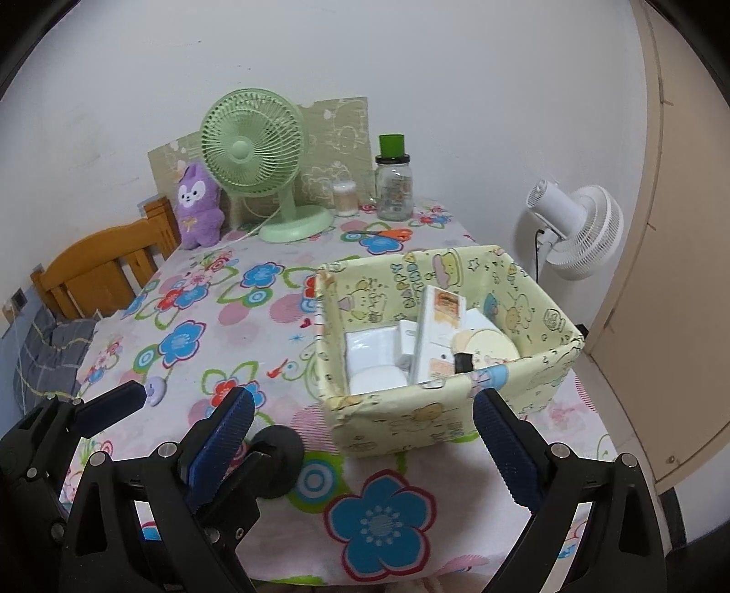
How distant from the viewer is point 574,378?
0.24 metres

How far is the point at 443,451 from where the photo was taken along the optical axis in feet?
0.69

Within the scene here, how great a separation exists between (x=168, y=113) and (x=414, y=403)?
82.2cm

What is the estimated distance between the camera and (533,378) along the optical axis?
16.5 centimetres

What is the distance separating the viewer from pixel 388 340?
0.30m

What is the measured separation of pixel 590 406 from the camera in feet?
0.69

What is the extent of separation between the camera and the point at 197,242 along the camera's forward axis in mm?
593

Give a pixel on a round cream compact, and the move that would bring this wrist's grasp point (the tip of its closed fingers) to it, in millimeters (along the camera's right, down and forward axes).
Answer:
(486, 346), offset (110, -6, 105)

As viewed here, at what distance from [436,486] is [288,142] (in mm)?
505

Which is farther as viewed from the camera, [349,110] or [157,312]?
[349,110]

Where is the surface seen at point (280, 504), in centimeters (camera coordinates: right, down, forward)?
(-6.8, 15.7, 18.4)

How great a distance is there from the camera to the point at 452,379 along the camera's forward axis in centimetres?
15.3

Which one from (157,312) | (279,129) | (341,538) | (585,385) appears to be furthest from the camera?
(585,385)

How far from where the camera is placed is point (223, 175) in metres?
0.43

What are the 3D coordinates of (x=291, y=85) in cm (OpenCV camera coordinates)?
(-16.5, -52.4, 47.5)

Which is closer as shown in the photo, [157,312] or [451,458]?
[451,458]

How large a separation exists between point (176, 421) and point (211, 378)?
70 millimetres

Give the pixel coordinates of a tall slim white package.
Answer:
[438,332]

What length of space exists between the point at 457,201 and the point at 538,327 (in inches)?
23.21
